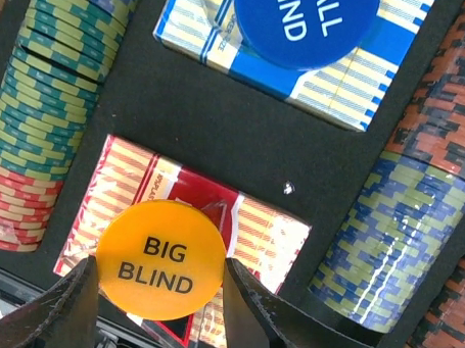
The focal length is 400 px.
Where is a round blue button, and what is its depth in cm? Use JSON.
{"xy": [304, 14], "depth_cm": 13.5}
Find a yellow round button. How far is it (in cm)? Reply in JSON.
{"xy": [160, 252], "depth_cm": 14.7}
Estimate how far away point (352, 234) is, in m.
0.162
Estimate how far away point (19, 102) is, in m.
0.154
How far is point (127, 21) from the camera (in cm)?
15.9
